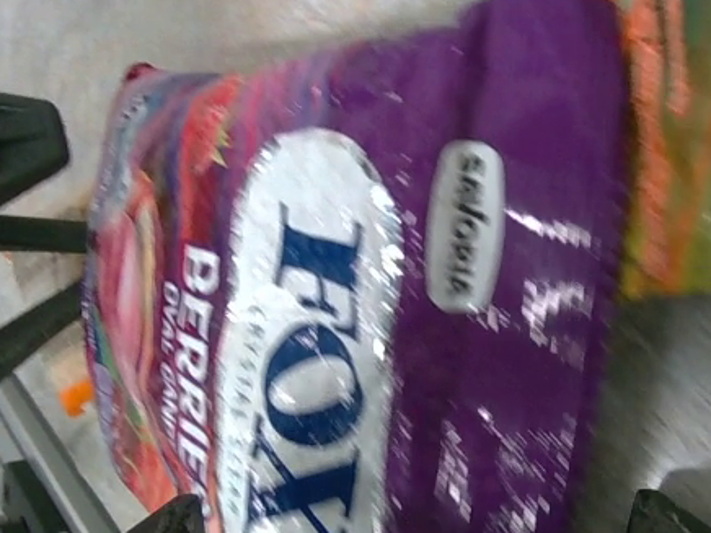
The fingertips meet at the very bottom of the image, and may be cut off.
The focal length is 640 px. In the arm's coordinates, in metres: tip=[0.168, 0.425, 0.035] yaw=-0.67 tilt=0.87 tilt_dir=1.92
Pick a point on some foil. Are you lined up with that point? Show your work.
Foil: pixel (367, 310)
Spot straight below the gripper: (420, 528)
Error right in the picture ≈ -0.006 m
Error up in the picture ≈ 0.033 m
Picture right, in the arm's axes = (cos(yaw), sin(yaw)) = (cos(-0.67), sin(-0.67)) = (0.784, -0.621)
Picture up, in the arm's axes = (-sin(yaw), cos(yaw)) = (0.621, 0.784)
Move = error right × picture right + error up × picture up = -0.006 × (0.784, -0.621) + 0.033 × (0.621, 0.784) = (0.016, 0.030) m
Target = tip + move = (0.168, 0.425) + (0.016, 0.030) = (0.184, 0.455) m
Distance to move = √(0.016² + 0.030²) = 0.034 m
Lined up (within 0.02 m)? 0.034 ≥ 0.02, so no
